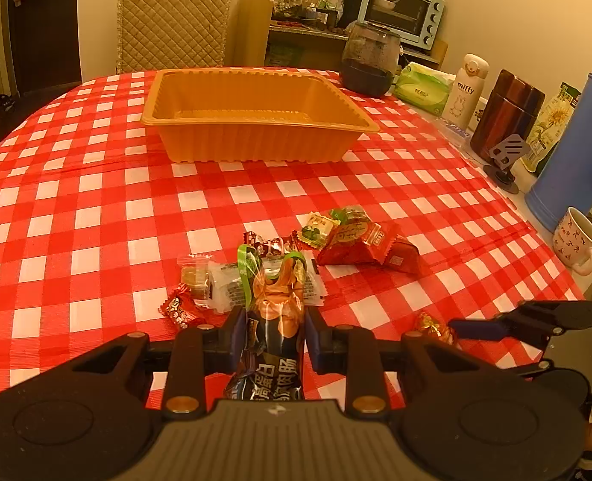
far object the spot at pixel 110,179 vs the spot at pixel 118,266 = spot at pixel 110,179
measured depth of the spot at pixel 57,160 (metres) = 0.309
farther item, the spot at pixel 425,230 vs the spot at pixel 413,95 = spot at pixel 413,95
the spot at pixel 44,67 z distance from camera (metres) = 1.907
